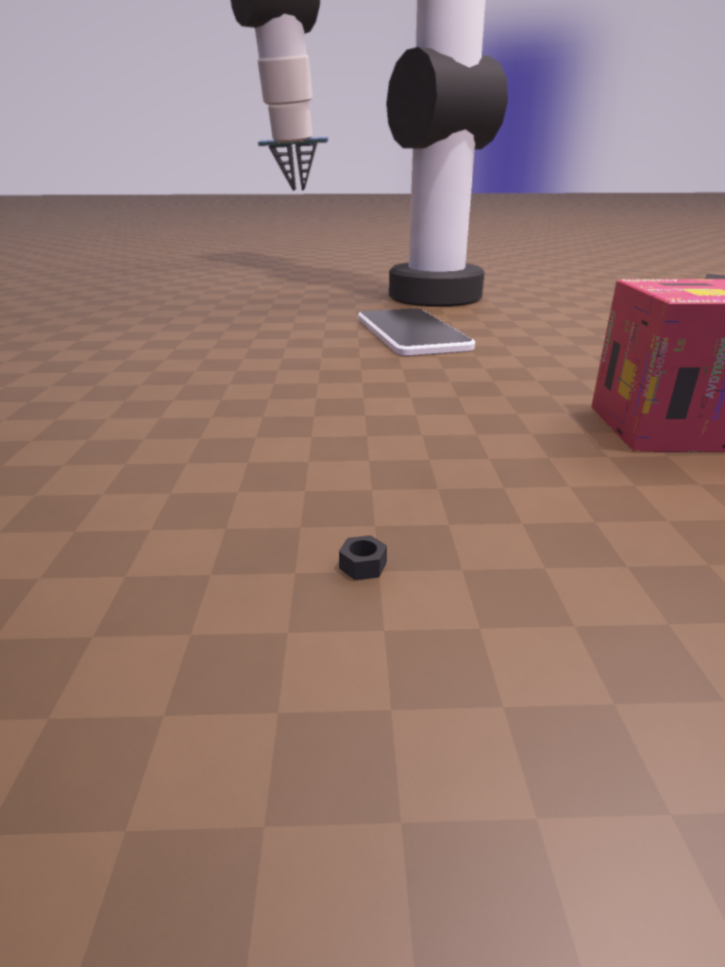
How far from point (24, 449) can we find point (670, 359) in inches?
13.38

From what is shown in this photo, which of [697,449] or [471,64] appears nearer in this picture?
[697,449]

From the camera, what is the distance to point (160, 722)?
0.511 feet

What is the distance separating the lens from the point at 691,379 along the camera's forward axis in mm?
286

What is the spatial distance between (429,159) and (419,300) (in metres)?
0.140

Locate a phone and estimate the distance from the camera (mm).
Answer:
(415, 332), 502 mm

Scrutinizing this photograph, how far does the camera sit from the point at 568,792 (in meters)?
0.138

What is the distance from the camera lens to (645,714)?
0.158 meters

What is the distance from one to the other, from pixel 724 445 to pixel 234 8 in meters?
0.836

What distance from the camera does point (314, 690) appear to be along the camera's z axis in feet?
0.542

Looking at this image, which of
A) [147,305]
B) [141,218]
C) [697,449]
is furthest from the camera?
[141,218]

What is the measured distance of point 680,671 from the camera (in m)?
0.171

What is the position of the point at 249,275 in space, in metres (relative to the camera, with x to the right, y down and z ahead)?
(-0.167, -0.307, 0.842)

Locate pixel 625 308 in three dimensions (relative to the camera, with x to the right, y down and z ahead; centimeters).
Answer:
(14.5, -9.7, 31.5)

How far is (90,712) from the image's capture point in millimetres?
159

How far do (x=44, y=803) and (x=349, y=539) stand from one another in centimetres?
12.2

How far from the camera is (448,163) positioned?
58.9 centimetres
